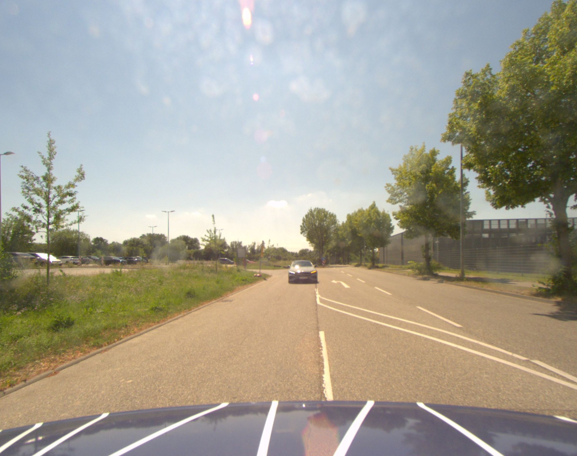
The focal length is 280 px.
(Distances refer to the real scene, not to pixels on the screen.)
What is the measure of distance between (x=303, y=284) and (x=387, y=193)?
9.61 meters

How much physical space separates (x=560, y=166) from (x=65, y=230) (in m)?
14.8

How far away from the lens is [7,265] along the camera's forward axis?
6.85 meters

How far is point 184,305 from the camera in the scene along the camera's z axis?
912 cm

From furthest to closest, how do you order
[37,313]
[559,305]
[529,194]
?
[529,194]
[559,305]
[37,313]

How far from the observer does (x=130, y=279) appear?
13.6m

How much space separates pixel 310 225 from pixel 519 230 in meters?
31.8

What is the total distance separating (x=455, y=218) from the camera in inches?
704

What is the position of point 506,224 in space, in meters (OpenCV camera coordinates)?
(32.91, -0.19, 44.79)

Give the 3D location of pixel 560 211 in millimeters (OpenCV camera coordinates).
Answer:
(8402, -449, 9314)

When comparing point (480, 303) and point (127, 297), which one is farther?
point (480, 303)

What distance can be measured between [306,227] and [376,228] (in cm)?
1855

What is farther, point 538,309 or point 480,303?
point 480,303

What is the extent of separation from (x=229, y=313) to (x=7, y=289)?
224 inches

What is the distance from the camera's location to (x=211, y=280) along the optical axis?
1716cm

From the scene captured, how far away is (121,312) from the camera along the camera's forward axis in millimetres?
7255

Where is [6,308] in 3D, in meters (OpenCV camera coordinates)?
(-6.87, 1.95, 6.35)

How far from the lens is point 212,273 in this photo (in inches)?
812

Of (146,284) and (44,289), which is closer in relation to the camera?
(44,289)

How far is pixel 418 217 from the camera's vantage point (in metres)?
19.9

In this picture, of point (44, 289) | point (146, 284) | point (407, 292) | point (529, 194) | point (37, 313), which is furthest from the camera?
point (407, 292)

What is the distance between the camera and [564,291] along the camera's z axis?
906cm

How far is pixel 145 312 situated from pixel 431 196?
1700 centimetres
